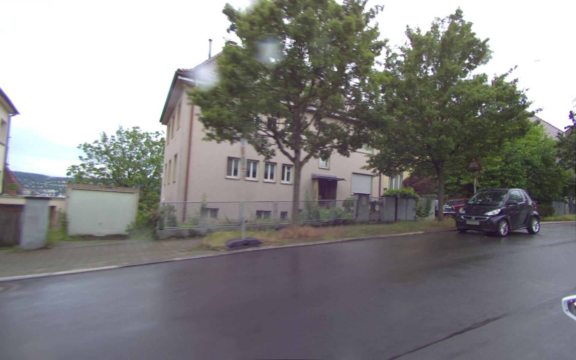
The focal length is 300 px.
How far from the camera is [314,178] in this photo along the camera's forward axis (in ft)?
62.6

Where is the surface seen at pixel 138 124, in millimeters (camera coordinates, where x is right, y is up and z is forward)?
(-18851, 6913, 36703)

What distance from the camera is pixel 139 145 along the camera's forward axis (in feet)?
111

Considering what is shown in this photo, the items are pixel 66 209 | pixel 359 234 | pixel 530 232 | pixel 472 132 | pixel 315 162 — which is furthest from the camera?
pixel 315 162

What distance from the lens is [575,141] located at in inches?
720

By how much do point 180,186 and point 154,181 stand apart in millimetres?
20084

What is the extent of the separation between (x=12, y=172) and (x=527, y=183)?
51.5 metres

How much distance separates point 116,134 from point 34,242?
2739 centimetres

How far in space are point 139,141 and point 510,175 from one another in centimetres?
3472

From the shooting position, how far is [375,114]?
975cm

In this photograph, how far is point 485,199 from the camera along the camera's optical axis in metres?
10.4

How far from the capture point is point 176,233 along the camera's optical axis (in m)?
10.5

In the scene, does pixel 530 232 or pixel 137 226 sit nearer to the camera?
pixel 530 232

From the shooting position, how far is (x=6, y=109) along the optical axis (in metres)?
18.5

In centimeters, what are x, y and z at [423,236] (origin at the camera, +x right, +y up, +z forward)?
(409, -159, 907)

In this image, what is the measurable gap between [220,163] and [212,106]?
879cm

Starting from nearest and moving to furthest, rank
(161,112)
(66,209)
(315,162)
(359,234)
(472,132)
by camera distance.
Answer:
(359,234), (472,132), (66,209), (315,162), (161,112)

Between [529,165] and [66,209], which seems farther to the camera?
[529,165]

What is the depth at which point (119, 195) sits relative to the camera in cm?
1466

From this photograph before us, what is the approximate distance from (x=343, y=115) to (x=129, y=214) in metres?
11.5

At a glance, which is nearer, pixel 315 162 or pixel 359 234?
pixel 359 234

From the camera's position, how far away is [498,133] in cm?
1213

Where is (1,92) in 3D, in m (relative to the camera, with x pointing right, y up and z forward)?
(-15.19, 4.52, 15.54)
